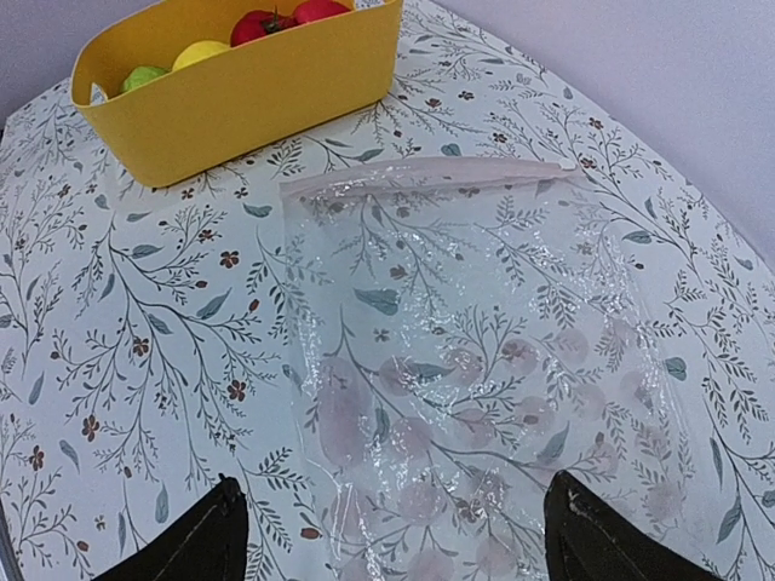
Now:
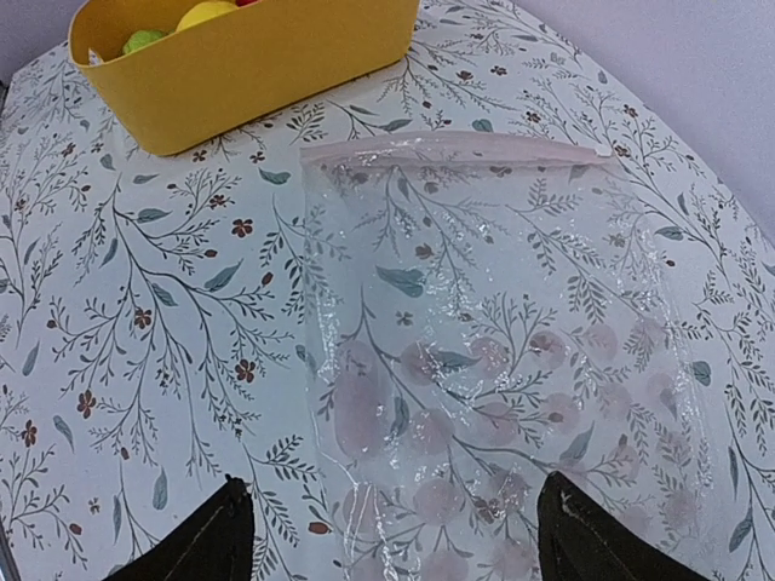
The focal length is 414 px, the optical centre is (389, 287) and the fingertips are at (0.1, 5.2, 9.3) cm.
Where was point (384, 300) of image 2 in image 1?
[362, 319]
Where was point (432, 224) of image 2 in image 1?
[405, 246]
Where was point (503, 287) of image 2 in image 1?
[473, 300]
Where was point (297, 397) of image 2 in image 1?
[285, 412]
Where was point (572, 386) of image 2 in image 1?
[545, 389]
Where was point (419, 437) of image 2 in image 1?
[400, 444]
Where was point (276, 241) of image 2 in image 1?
[261, 270]
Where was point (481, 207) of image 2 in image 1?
[450, 227]
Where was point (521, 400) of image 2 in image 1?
[496, 404]
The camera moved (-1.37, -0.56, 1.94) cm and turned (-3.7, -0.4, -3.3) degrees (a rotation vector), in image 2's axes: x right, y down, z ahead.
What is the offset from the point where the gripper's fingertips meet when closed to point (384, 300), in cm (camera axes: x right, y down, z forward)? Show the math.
Same point in image 1: (362, 319)
Lens distortion: small
Corrected for the turn = (362, 319) rotated by (3.7, 0.4, 3.3) degrees = (364, 291)
Disparity in x = 364 - 384 = -20 px
Pixels from centre = 364 - 389 = -25 px
Depth = (focal length * move right - pixels from centre * move ahead) / disparity = (414 * (-1.37) - (-25) * 1.94) / (-20) = (-567.18 - (-48.5)) / (-20) = -518.68 / (-20) = 25.9 cm
Right of the camera = (x - centre x) * depth / focal length = (384 - 389) * 25.9 / 414 = -0.3 cm
Down from the camera = (y - centre y) * depth / focal length = (300 - 287) * 25.9 / 414 = 0.8 cm
Offset = (right, down, depth) - fingertips = (-0.3, 0.8, 25.9) - (0.1, 5.2, 9.3) = (-0.4, -4.4, 16.6) cm
Between the fingers? no
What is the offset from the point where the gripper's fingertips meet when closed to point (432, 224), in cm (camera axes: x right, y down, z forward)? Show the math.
Same point in image 1: (405, 246)
Lens distortion: small
Corrected for the turn = (405, 246) rotated by (3.7, 0.4, 3.3) degrees = (411, 220)
Disparity in x = 411 - 432 = -21 px
Pixels from centre = 411 - 389 = 22 px
Depth = (focal length * move right - pixels from centre * move ahead) / disparity = (414 * (-1.37) - 22 * 1.94) / (-21) = (-567.18 - 42.68) / (-21) = -609.86 / (-21) = 29.0 cm
Right of the camera = (x - centre x) * depth / focal length = (432 - 389) * 29.0 / 414 = 3.0 cm
Down from the camera = (y - centre y) * depth / focal length = (224 - 287) * 29.0 / 414 = -4.4 cm
Offset = (right, down, depth) - fingertips = (3.0, -4.4, 29.0) - (0.1, 5.2, 9.3) = (2.9, -9.6, 19.7) cm
Between the fingers? no
